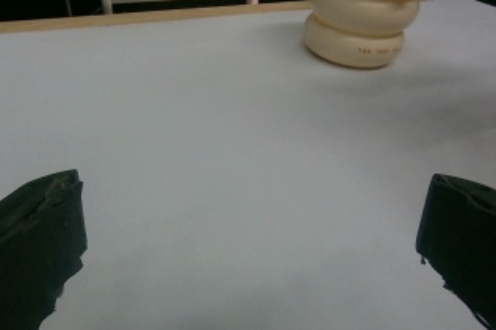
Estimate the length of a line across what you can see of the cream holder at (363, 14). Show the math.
True size ≈ 9.4 cm
Edges: (305, 26), (407, 26)
Size in pixels = 407 − 305 = 102 px
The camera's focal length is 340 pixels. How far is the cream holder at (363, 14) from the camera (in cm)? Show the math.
Depth = focal length × true size / size in pixels = 340 × 9.4 / 102 = 31.3 cm
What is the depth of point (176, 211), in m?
0.19
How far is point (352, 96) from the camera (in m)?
0.30
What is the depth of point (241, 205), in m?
0.20
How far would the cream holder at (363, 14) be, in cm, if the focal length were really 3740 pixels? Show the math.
Depth = focal length × true size / size in pixels = 3740 × 9.4 / 102 = 344.7 cm
